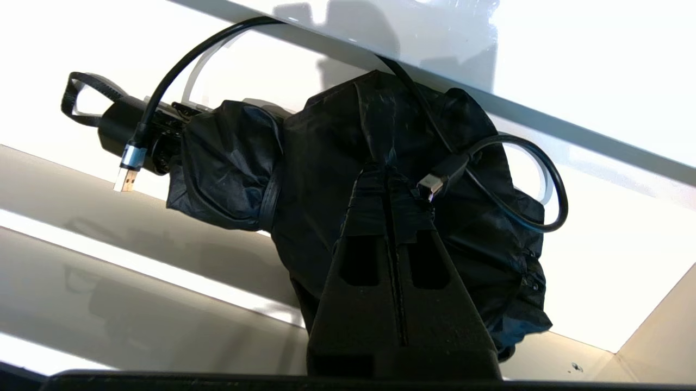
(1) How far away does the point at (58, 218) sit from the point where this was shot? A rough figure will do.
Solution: The point at (58, 218) lies at roughly 0.21 m from the camera.
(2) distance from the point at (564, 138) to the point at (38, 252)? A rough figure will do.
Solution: In the real scene, the point at (564, 138) and the point at (38, 252) are separated by 0.31 m, point to point.
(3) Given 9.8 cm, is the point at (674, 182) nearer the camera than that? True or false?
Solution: False.
